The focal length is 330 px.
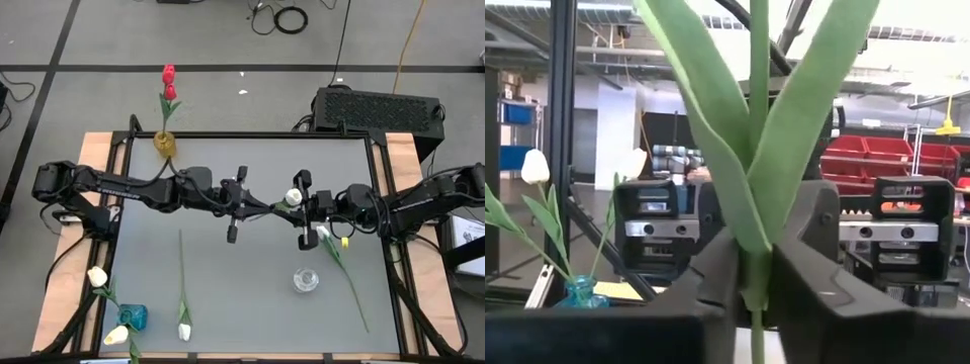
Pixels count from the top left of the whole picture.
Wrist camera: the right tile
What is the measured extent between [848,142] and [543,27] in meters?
3.797

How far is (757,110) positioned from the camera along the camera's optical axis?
0.092 meters

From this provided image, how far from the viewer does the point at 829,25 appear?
8.2 cm

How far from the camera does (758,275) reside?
0.096 metres

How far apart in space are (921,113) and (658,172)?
11.808ft

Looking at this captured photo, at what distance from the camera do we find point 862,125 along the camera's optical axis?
3.872 m

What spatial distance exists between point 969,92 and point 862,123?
1.496 m

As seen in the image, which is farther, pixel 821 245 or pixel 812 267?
pixel 821 245

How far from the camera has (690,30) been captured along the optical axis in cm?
9.3

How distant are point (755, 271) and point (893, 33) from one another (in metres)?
4.566

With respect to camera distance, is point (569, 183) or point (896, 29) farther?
point (896, 29)

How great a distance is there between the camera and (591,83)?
4318 millimetres

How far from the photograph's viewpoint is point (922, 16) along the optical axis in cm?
363.3

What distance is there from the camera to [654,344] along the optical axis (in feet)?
0.113

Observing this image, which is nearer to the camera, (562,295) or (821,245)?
(821,245)

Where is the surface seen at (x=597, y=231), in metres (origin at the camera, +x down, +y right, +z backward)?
(0.093, -0.241, -0.597)

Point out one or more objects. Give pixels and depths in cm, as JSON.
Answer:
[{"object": "leaves", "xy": [754, 120], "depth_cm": 9.2}]

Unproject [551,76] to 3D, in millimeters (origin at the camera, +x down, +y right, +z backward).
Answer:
(-189, -316, -574)
